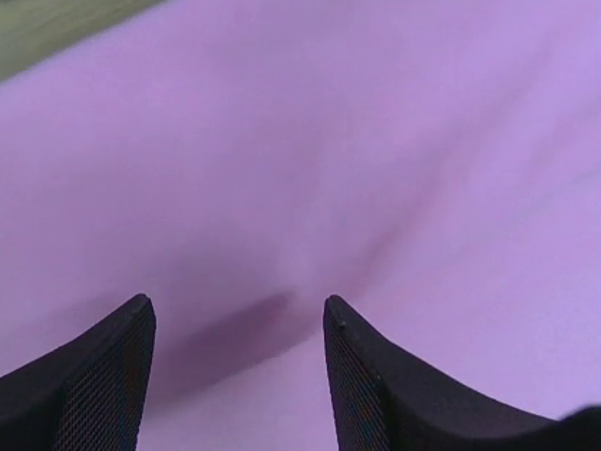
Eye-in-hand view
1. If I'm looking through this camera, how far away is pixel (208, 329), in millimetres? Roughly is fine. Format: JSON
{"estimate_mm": 174}
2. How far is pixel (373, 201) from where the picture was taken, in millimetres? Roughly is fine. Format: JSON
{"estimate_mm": 176}
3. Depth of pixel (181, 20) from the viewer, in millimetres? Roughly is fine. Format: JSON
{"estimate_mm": 151}
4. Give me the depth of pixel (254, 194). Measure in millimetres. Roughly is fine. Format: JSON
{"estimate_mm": 170}
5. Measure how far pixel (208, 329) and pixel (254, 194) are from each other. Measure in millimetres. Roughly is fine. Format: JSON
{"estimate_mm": 45}
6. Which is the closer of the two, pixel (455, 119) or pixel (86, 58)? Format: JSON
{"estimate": "pixel (86, 58)"}
